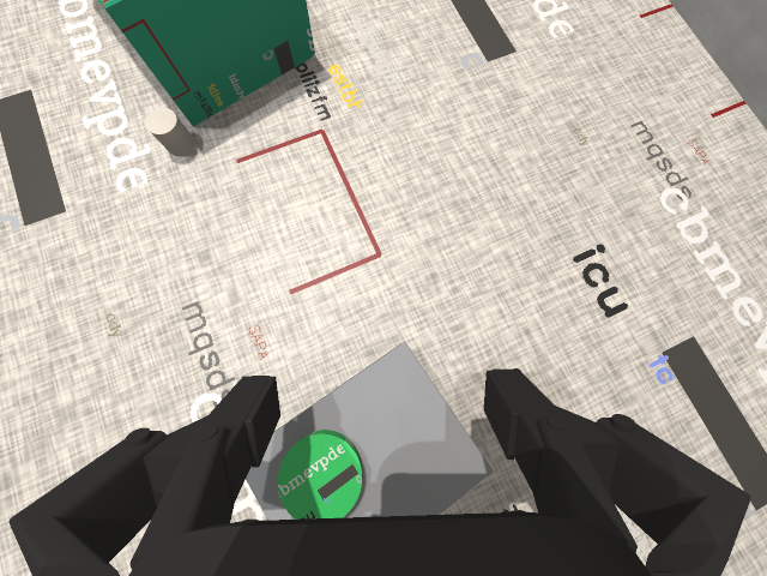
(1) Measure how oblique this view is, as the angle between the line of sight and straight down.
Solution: ~13 deg.
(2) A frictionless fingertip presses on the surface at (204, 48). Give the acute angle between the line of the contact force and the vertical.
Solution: ~90 deg.
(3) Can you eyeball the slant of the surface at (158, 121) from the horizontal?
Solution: ~0 deg.
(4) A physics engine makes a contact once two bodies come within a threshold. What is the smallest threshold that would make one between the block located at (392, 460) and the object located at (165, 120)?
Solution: ~0.157 meters.
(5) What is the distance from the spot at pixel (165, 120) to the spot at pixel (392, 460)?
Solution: ~0.199 meters.
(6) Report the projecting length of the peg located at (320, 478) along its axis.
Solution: ~0.008 meters.
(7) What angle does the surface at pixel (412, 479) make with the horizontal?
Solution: ~0 deg.
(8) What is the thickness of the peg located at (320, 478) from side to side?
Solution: ~0.031 meters.
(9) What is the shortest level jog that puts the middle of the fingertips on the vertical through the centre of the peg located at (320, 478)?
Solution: ~0.039 meters.
